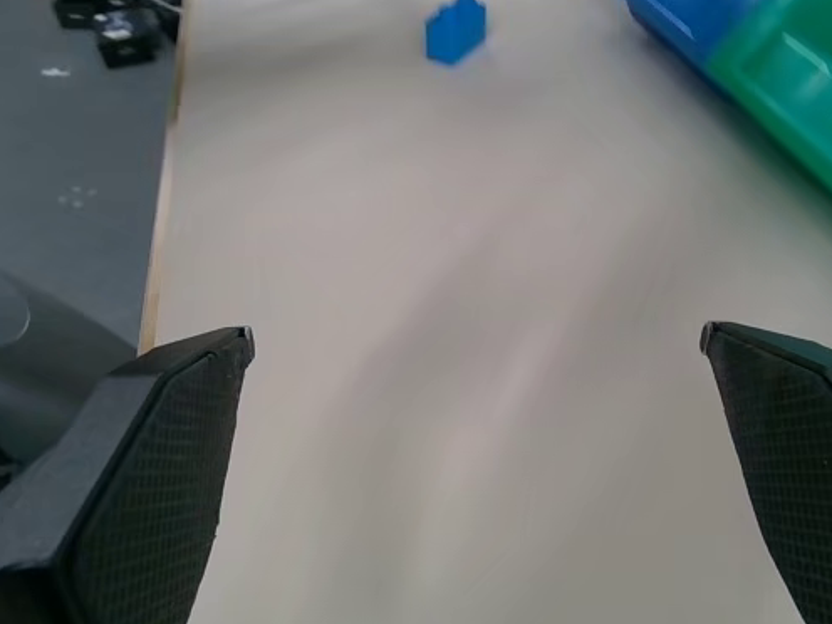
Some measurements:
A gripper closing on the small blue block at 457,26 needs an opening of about 0.023 m.
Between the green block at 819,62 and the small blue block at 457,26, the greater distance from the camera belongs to the small blue block.
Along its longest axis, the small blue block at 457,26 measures 0.036 m.
